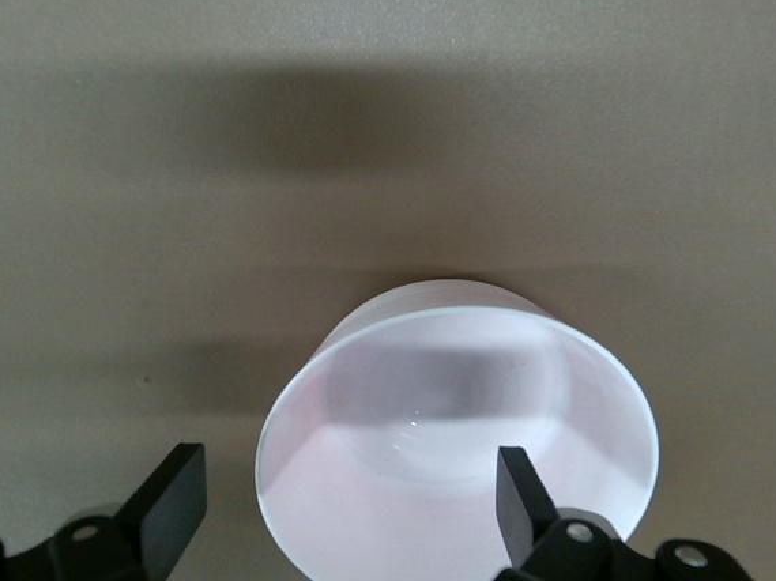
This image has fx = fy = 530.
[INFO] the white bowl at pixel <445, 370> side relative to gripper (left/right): right
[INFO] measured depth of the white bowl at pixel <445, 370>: 7.7 inches
